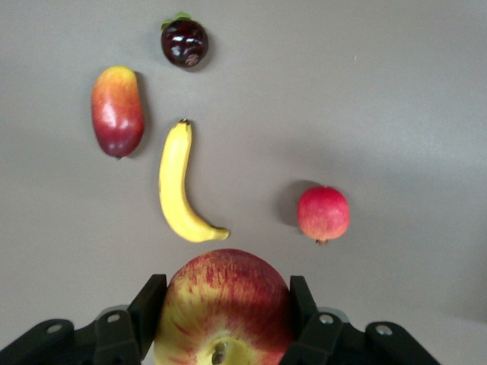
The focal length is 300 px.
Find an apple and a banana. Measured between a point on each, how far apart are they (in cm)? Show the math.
Apple: pixel (225, 313), depth ~ 12.1 cm
Banana: pixel (185, 222), depth ~ 43.7 cm
Difference across the image ~ 8.1 cm
Depth difference = 43.7 - 12.1 = 31.6 cm
Total distance = sqrt(difference across the image**2 + depth difference**2) = sqrt(8.1**2 + 31.6**2) = 32.6 cm
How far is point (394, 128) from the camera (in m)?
0.44
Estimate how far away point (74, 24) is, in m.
0.40
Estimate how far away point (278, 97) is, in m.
0.43
